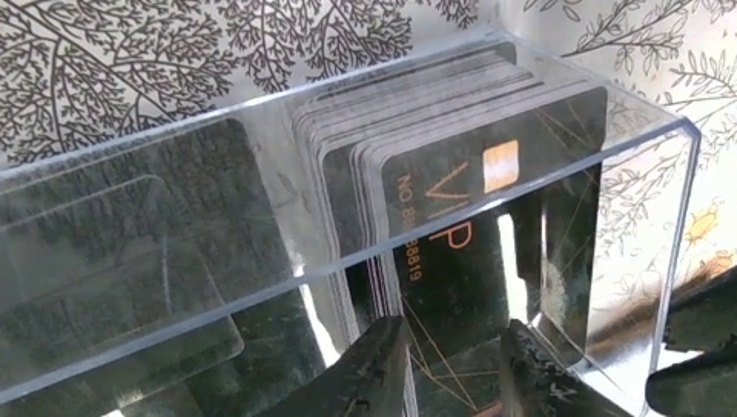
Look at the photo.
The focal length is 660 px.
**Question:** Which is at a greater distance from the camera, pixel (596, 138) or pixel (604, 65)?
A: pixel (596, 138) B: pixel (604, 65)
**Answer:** B

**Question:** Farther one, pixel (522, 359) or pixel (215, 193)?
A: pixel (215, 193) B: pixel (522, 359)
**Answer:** A

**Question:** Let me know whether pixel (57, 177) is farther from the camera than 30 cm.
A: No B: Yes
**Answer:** A

